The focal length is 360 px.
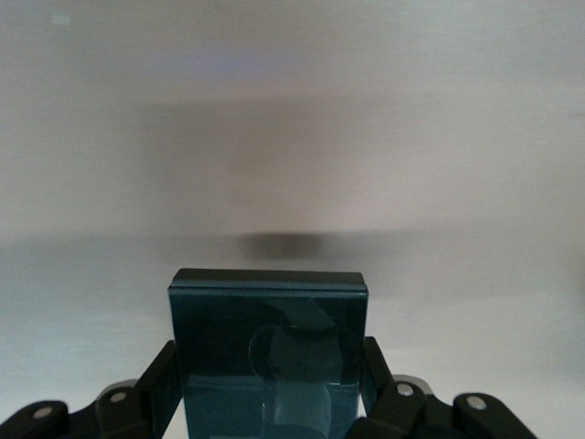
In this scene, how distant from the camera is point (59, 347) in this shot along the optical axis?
19.9cm

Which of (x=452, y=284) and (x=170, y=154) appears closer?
(x=170, y=154)

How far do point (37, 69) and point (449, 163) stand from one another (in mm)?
153

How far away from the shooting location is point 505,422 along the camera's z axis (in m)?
0.092

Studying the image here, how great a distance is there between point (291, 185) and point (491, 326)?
14.2 centimetres

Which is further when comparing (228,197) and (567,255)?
(567,255)

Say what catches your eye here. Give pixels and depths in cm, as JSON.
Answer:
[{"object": "phone", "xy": [268, 353], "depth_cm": 12.5}]

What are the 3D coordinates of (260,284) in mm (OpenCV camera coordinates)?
(-11, 21, 119)

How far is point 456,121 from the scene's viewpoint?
13.1 centimetres

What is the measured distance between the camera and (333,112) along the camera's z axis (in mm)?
128

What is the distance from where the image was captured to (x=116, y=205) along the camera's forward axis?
0.149m

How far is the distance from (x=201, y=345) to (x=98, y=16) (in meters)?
0.113

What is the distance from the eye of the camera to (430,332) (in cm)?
19.7

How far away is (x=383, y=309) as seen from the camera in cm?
18.6

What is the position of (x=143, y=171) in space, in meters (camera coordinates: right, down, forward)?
(-0.060, -0.020, 0.140)

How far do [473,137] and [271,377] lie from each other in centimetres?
11.7

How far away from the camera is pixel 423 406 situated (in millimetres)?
102

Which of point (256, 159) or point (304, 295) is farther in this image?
point (256, 159)
